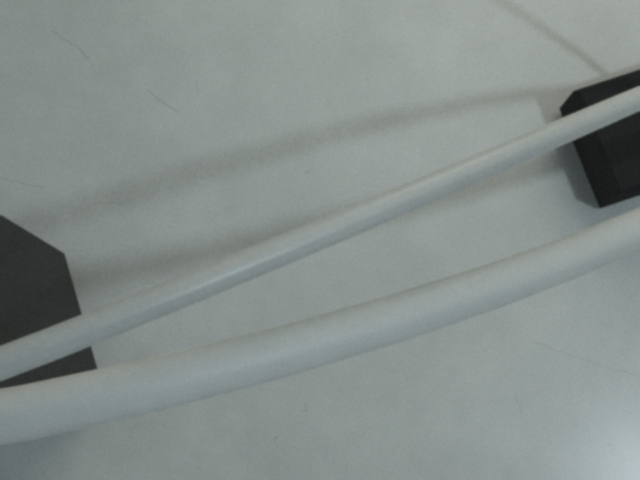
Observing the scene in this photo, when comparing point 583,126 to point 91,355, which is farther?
point 91,355

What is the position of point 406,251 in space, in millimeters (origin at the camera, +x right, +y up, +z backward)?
(39, -5, -399)

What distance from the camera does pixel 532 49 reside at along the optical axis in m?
0.418

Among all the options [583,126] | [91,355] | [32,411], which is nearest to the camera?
[32,411]

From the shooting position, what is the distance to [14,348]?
13.7 cm

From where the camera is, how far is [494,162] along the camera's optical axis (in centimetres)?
16.8

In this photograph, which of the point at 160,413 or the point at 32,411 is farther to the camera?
the point at 160,413

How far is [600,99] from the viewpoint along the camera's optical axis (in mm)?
384

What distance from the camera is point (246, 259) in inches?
5.74

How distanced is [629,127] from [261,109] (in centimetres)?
16.4

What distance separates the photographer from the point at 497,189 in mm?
405

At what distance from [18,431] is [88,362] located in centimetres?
23.5

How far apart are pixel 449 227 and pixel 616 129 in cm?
8.4

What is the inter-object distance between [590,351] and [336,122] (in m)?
0.154

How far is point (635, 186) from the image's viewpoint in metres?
0.377

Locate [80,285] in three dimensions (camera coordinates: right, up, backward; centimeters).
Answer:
(-10.8, -2.0, -39.6)

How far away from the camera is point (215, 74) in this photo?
41.5cm

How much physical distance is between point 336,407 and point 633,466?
0.131 metres

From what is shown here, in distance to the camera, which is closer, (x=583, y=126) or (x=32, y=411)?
(x=32, y=411)

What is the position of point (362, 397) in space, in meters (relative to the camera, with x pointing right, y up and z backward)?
(0.019, -0.069, -0.387)

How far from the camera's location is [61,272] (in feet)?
1.245

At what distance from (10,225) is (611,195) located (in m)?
0.248

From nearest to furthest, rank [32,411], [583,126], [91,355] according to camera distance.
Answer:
[32,411] → [583,126] → [91,355]
